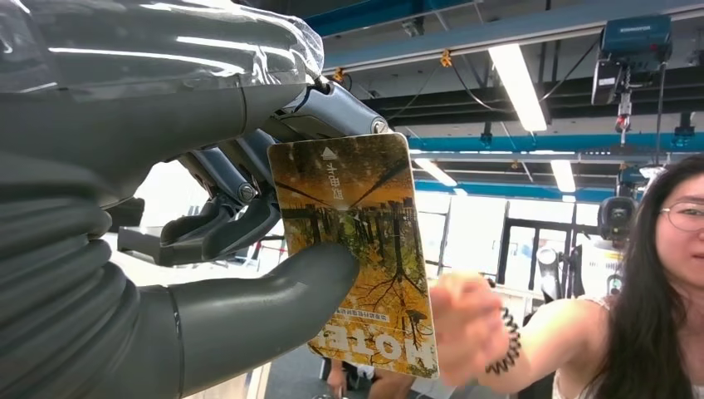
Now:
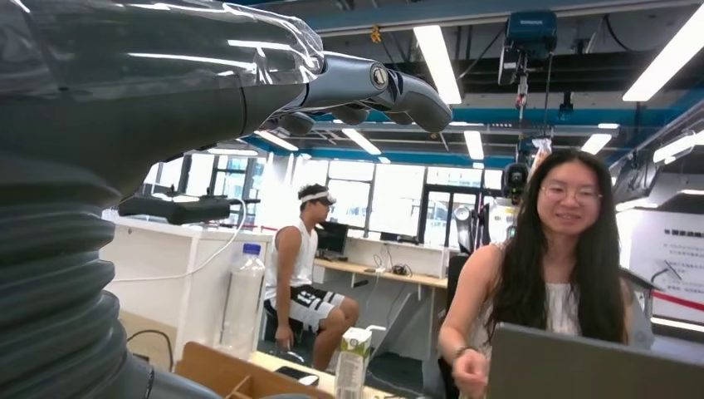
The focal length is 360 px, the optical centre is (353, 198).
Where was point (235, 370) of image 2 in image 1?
out of view
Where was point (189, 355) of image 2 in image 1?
out of view
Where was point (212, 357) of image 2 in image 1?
out of view
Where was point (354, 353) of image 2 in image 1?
out of view
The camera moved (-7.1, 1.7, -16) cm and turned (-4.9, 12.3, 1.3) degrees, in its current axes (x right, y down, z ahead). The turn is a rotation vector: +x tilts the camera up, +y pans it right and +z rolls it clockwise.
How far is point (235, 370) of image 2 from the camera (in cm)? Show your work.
Same point in image 1: out of view, so can't triangulate
Depth ≈ 33.7 cm
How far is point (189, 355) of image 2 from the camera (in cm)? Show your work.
Same point in image 1: out of view, so can't triangulate
Depth ≈ 36.0 cm
